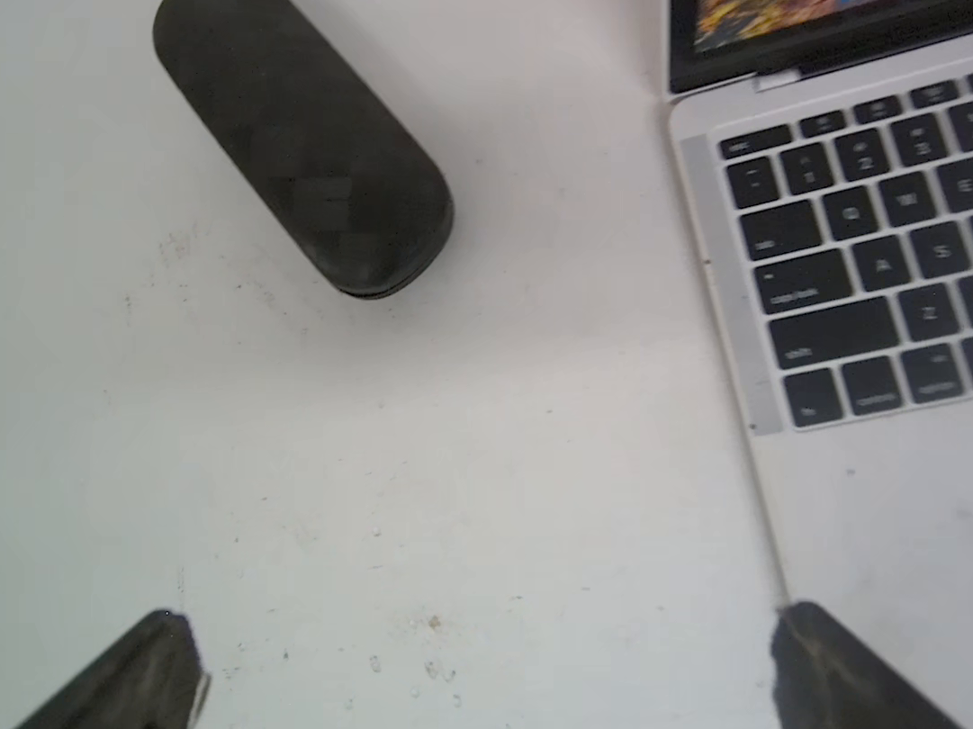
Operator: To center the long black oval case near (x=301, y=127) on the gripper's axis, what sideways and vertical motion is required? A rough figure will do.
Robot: left: 7 centimeters, then up: 4 centimeters
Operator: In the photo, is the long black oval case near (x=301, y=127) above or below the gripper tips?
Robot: above
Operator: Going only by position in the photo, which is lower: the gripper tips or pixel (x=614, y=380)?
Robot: the gripper tips
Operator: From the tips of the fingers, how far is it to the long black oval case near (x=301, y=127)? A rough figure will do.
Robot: 19 centimeters
